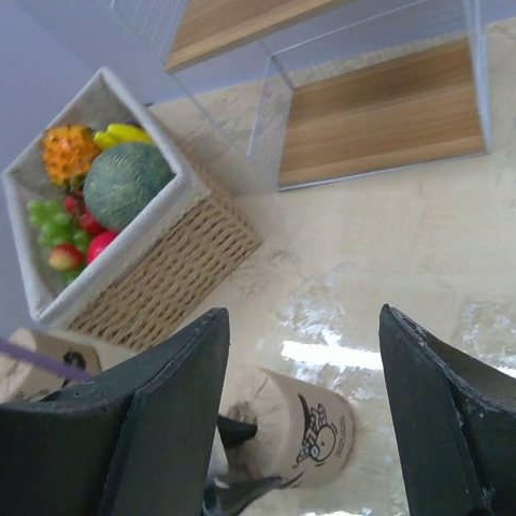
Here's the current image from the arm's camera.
You're trying to reach the fruit basket near x=186, y=241. Move left or right?
=> Left, no doubt.
What's the left-right separation from the fingertips to the tan paper towel roll near x=301, y=445?
=> 0.3cm left, roughly.
fingertips to the tan paper towel roll near x=301, y=445, forward component along the gripper's pointing direction only?
=> Looks like 3.3cm.
Distance the end effector must still advance to come level with the fruit basket near x=186, y=241?
=> Roughly 28.2cm ahead of the tips.
